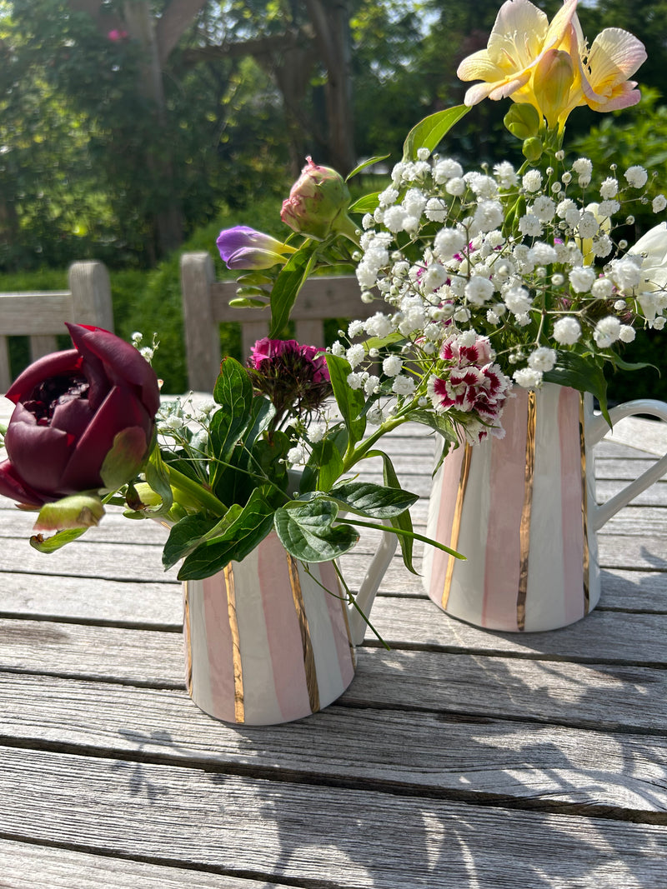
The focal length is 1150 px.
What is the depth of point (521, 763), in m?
0.640
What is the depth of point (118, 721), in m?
0.684
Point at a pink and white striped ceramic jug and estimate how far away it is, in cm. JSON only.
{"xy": [275, 635], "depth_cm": 65.0}
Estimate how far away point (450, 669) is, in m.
0.719
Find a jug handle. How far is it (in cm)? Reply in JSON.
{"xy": [370, 586], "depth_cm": 68.9}
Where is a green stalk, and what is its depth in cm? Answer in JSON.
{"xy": [402, 533], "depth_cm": 57.8}
